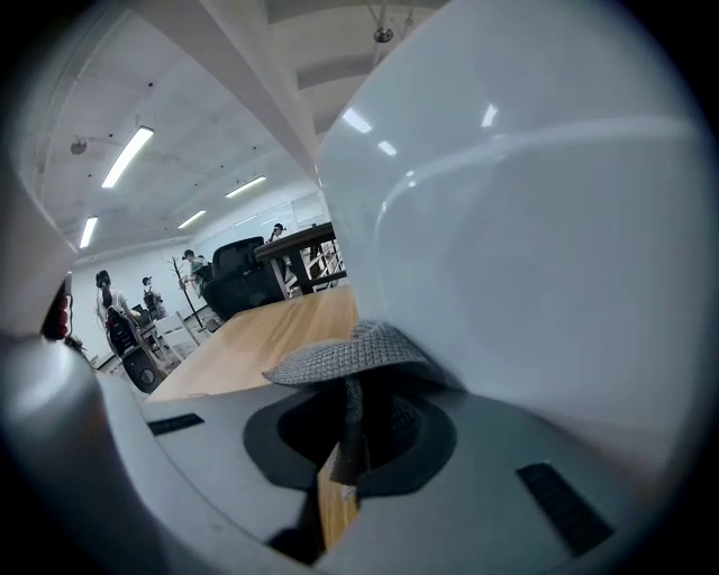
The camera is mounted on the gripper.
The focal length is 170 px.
<question>What distance separates the spot at (296, 178) from the camera? No need to be exact.</question>
<answer>4.4 meters</answer>
<question>The spot at (207, 236) or the spot at (309, 315), which one's closer?</question>
<answer>the spot at (309, 315)</answer>
<question>How far from the camera would you say the spot at (244, 227) is? No need to be exact.</question>
<answer>4.9 meters</answer>
<question>Please estimate how far the spot at (296, 178) lies from the spot at (309, 315). No need to be exact.</question>
<answer>5.3 meters</answer>
<question>Using depth, how far is the spot at (207, 236) from the spot at (274, 155)? No need to be exact.</question>
<answer>3.8 meters</answer>
